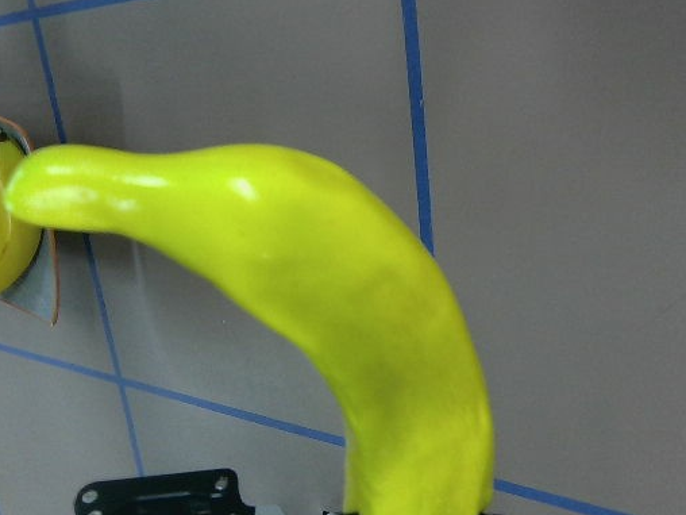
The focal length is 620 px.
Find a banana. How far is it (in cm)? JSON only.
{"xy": [272, 222], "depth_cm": 11.2}
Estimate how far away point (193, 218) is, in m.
0.113
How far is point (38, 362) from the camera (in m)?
0.795
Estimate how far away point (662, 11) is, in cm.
33.5
